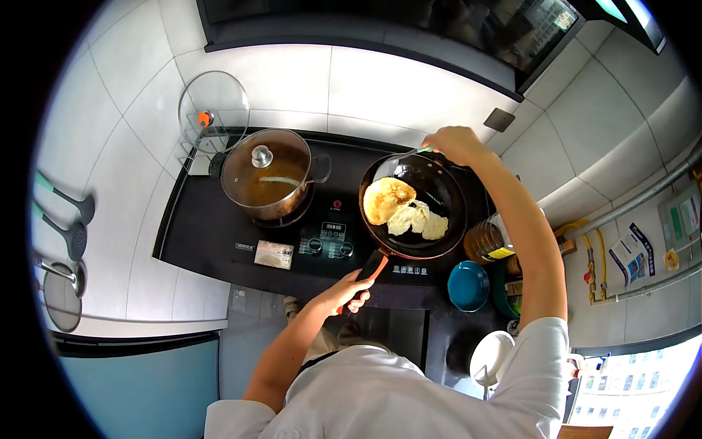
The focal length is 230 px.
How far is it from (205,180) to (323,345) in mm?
780

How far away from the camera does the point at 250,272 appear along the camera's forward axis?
0.61 metres

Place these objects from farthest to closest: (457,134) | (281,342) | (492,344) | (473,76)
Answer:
(492,344), (473,76), (457,134), (281,342)

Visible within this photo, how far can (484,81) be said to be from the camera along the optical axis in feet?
1.46

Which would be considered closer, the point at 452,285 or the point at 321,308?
the point at 321,308

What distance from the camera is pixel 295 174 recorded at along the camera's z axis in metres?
0.63

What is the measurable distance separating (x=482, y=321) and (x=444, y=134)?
2.146 feet

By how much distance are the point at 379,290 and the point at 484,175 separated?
467mm

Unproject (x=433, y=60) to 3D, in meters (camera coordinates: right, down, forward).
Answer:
(0.141, -0.400, 0.429)

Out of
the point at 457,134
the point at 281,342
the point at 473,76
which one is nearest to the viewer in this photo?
the point at 281,342

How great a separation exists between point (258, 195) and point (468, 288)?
72.0 cm

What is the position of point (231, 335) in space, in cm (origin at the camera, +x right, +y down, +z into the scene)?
(-101.4, 78.1, 118.6)

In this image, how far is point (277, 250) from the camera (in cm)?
64.7

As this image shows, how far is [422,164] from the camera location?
2.263 ft

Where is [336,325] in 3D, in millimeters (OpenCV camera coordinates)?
(-282, 731, 1479)

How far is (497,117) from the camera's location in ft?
2.02

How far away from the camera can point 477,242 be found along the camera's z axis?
693mm

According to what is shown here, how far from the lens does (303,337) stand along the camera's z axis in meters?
0.37

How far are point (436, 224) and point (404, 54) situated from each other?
1.614 ft

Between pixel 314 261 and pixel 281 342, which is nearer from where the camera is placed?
pixel 281 342

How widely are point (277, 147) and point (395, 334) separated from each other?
3.351 ft

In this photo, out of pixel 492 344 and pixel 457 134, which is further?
pixel 492 344

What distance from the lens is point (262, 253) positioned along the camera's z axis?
0.63 m
